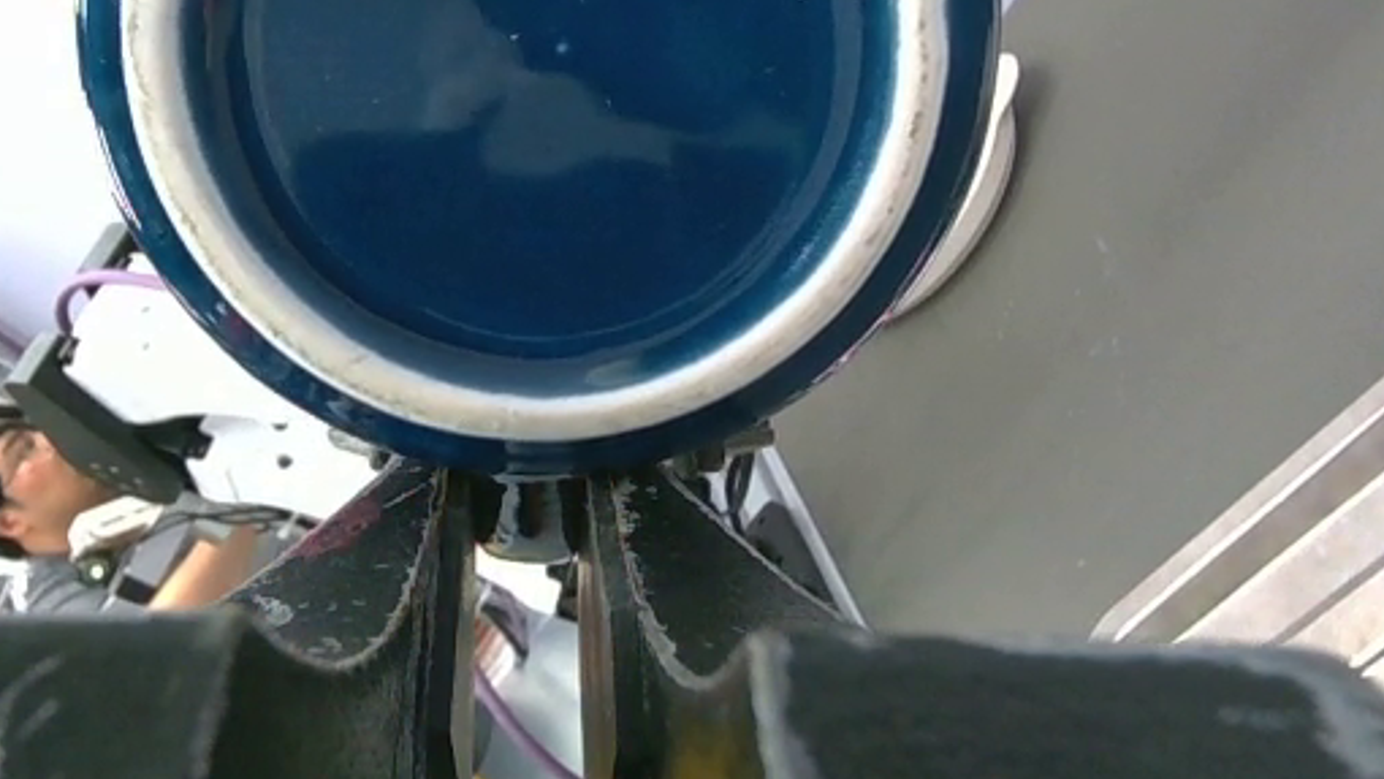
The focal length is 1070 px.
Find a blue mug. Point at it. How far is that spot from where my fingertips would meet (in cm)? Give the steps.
Where the fingertips would meet: pixel (540, 406), depth ≈ 14.9 cm
Blue mug: pixel (541, 6), depth ≈ 10.3 cm
Forward = object depth − fingertip depth = 10.3 − 14.9 = -4.6 cm
Right of the fingertips ≈ 0.1 cm
Down from the fingertips ≈ -4.5 cm
Straight-line distance = √(forward² + right² + down²) = √((-4.6)² + 0.1² + (-4.5)²) = 6.4 cm
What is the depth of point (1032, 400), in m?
0.514
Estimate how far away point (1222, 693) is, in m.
0.033
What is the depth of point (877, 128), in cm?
10.1
